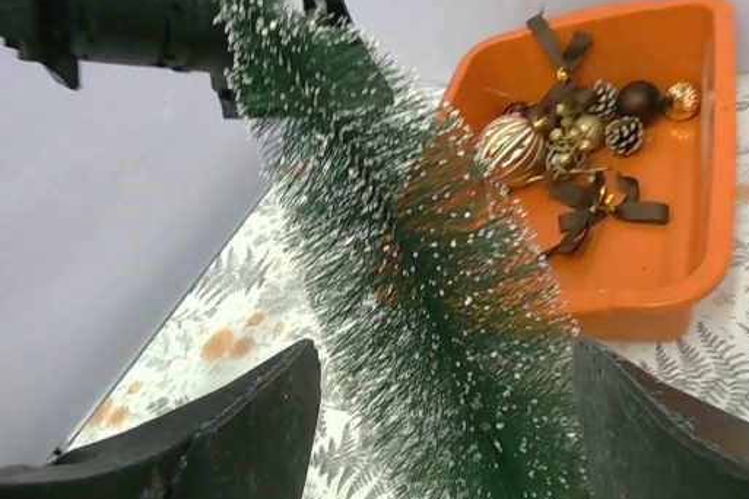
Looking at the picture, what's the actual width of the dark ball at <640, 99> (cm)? 4.9 centimetres
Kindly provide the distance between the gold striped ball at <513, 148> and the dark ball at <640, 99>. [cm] 14.4 centimetres
